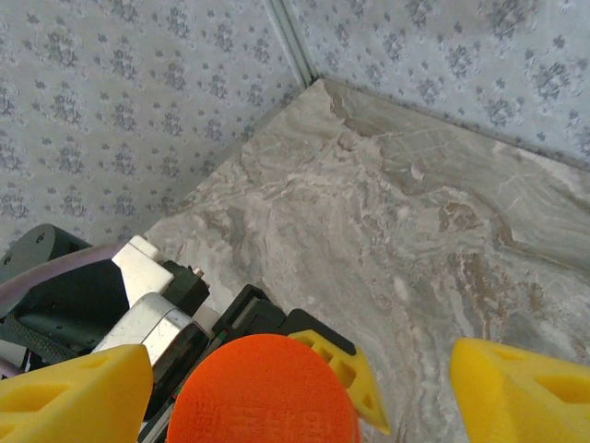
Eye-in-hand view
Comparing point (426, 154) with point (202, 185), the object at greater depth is point (202, 185).
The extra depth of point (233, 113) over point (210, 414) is 0.655 m.
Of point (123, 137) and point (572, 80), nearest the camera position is point (572, 80).
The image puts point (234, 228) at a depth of 0.596 m.
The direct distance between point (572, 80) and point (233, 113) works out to 0.568 m.
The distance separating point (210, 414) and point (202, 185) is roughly 0.633 m.
